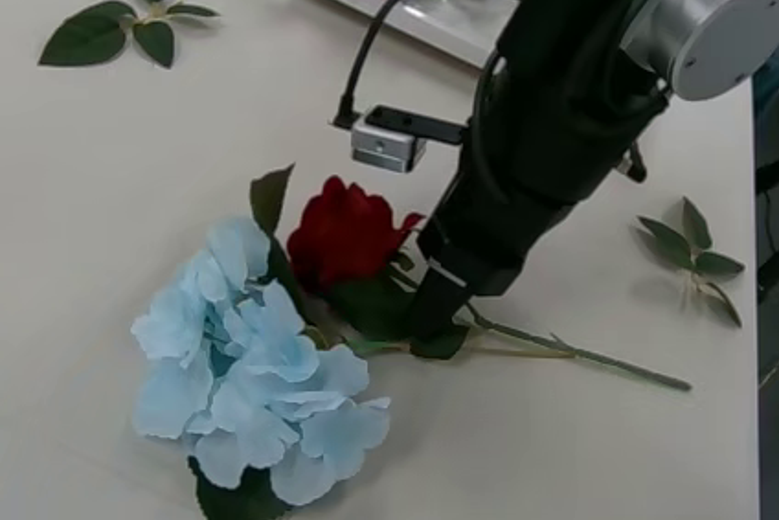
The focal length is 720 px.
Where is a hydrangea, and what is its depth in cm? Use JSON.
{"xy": [258, 373], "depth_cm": 35.7}
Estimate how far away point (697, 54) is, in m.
0.335
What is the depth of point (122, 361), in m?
0.423
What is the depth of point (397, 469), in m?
0.431
